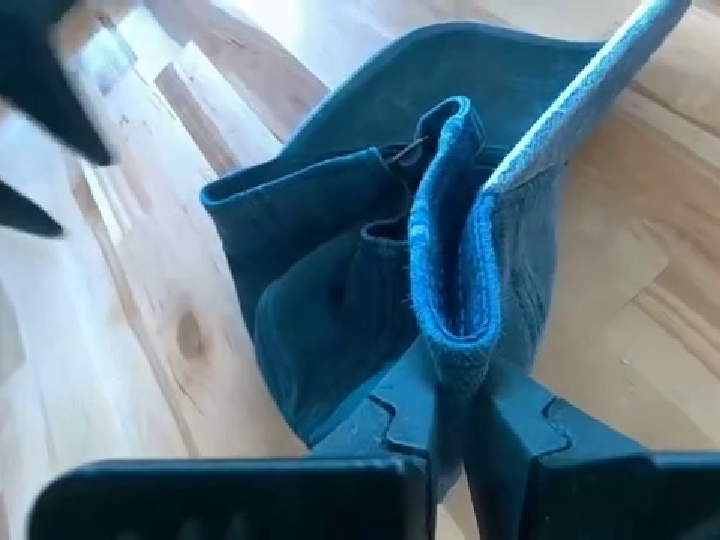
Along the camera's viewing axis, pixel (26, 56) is 0.214 m out.
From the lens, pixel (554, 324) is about 0.184 m away.
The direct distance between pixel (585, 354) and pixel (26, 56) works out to 0.255 m.
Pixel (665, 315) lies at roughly 0.166 m from the camera.
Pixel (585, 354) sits 0.175 m from the camera.
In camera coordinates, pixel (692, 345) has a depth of 0.159 m.
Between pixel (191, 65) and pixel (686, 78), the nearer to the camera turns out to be pixel (686, 78).
